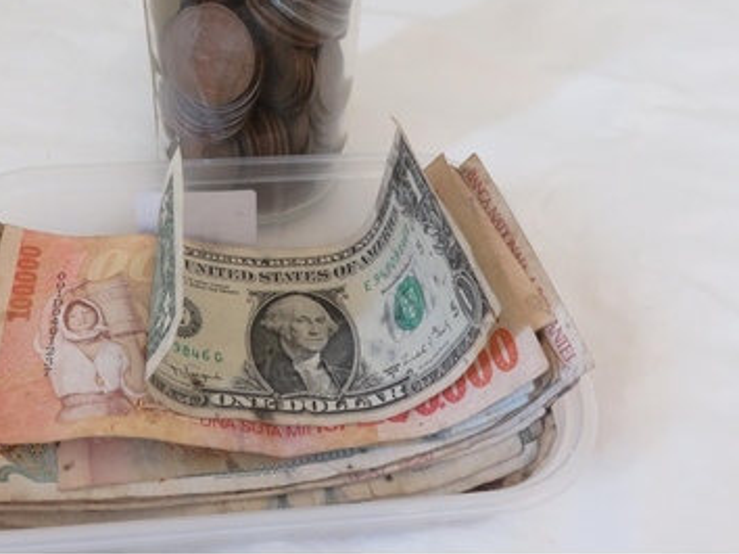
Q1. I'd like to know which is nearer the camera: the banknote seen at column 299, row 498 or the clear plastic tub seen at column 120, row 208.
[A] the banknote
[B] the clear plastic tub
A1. [A]

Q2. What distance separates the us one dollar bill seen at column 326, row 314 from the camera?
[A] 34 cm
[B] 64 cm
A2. [A]

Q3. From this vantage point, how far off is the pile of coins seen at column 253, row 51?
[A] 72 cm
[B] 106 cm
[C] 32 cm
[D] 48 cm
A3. [C]

